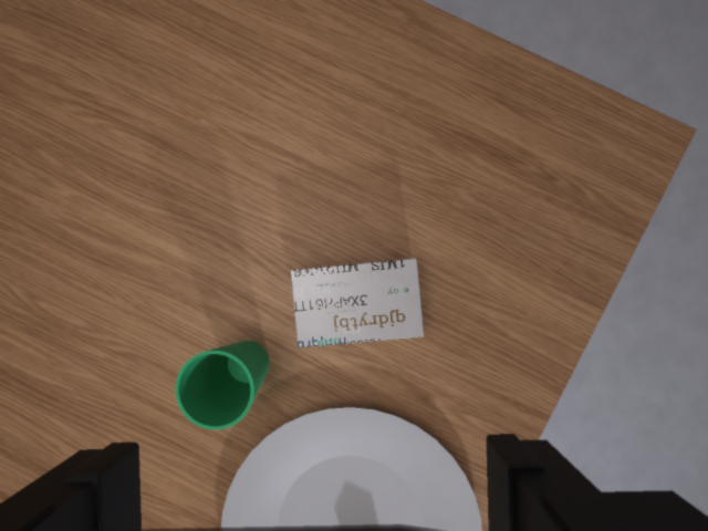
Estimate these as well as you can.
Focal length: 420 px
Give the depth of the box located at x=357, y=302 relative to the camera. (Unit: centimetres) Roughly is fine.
39 centimetres
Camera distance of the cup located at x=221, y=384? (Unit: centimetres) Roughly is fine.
41 centimetres
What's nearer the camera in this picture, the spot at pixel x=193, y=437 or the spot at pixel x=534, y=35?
the spot at pixel x=193, y=437
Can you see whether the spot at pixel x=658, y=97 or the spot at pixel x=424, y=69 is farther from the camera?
the spot at pixel x=658, y=97
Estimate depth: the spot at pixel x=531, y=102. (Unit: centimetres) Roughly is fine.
43 centimetres
